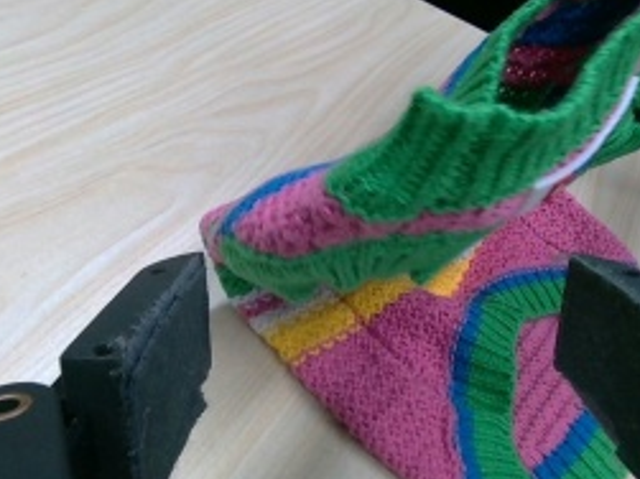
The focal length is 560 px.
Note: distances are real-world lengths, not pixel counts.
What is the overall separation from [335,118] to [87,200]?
138 millimetres

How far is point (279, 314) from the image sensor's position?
0.618 feet

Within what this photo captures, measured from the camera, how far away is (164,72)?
285 millimetres

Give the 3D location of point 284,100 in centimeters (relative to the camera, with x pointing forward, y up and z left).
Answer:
(29.6, 7.3, 1.9)

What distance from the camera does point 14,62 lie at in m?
0.259

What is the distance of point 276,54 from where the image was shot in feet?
1.079

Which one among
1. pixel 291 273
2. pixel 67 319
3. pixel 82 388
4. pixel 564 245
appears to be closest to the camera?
pixel 82 388

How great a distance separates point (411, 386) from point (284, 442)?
0.047m

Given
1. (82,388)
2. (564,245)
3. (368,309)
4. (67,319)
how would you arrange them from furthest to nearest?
1. (564,245)
2. (368,309)
3. (67,319)
4. (82,388)

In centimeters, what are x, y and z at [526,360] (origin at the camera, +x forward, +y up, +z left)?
(20.1, -4.5, -7.7)

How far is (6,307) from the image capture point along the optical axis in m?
0.172

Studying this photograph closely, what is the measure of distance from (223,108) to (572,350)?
0.220m

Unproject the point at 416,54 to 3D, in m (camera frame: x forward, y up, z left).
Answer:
(0.382, 0.127, -0.067)

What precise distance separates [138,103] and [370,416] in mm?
179

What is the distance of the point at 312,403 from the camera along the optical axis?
0.577 feet

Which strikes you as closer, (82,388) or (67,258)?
(82,388)

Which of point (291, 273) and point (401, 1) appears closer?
point (291, 273)

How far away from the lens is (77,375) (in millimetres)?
68

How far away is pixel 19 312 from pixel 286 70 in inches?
8.03

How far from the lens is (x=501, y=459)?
170 mm

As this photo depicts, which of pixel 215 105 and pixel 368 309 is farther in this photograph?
pixel 215 105

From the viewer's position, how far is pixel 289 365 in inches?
7.19

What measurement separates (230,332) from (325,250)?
6.7 centimetres
